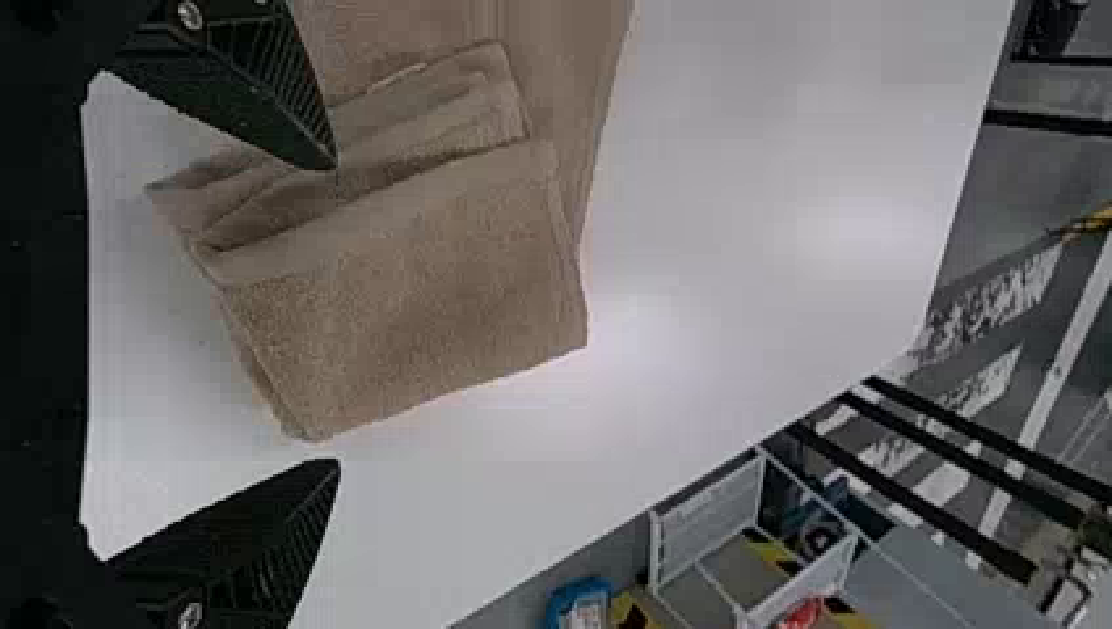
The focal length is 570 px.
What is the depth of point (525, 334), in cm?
30.6
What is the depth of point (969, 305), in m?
3.096
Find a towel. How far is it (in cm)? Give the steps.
Location: (386, 266)
Endpoints: (228, 328), (558, 178)
Size in pixels = √((558 − 228)² + (328 − 178)²) = 362 px
Actual size ≈ 16.9 cm
Depth = focal length × actual size ÷ size in pixels = 570 × 16.9 ÷ 362 = 26.6 cm
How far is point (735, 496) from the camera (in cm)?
220.7
